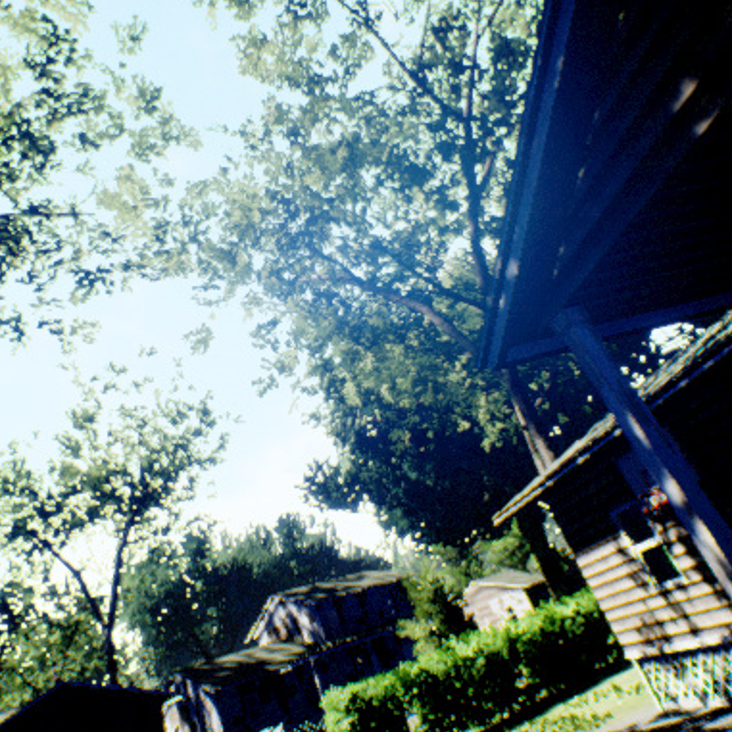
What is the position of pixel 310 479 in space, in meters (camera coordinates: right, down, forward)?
(-5.20, 9.64, 55.50)

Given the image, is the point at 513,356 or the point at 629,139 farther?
the point at 513,356

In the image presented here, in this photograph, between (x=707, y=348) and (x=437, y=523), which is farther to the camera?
(x=437, y=523)

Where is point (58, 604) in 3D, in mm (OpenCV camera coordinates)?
(-25496, 19391, 50293)

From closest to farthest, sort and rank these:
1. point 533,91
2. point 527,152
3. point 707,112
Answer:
point 707,112
point 533,91
point 527,152

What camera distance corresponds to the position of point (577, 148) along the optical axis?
499cm

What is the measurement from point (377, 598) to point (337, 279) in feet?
127

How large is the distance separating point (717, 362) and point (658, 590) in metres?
6.14

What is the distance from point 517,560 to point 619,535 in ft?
198

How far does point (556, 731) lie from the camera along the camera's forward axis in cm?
1587

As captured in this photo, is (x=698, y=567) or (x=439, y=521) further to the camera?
(x=439, y=521)

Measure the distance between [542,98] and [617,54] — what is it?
59 centimetres

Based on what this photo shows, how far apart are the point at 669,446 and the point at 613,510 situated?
9.27m

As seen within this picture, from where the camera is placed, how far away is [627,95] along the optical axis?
4.53 m

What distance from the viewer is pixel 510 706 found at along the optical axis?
2048cm

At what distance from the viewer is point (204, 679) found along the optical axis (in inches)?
1763

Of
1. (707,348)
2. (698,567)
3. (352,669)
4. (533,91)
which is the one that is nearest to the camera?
(533,91)

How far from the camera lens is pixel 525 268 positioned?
17.8 ft

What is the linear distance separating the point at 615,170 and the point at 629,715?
45.2 ft

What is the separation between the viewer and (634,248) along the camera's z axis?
525cm

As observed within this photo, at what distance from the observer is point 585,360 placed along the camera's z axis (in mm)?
5750

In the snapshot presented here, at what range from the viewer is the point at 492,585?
67.9 metres

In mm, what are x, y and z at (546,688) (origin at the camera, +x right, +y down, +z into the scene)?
(5656, 10282, 22311)
